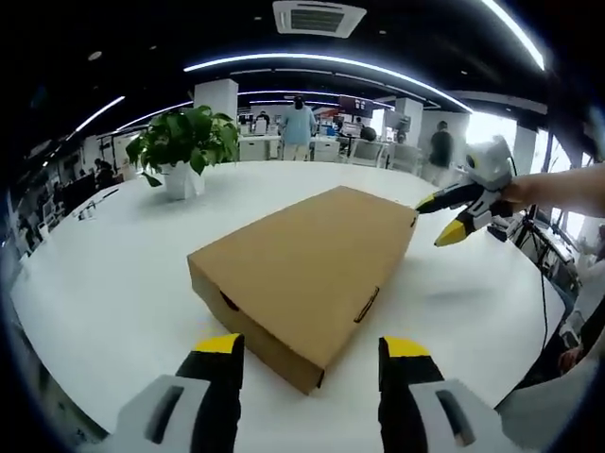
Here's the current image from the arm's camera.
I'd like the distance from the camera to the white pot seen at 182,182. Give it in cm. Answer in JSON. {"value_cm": 48.6}
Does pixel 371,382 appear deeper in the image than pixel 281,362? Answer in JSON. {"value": true}
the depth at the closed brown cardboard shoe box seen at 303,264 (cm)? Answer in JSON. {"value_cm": 16.1}
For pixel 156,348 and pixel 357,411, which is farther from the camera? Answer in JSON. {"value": "pixel 156,348"}
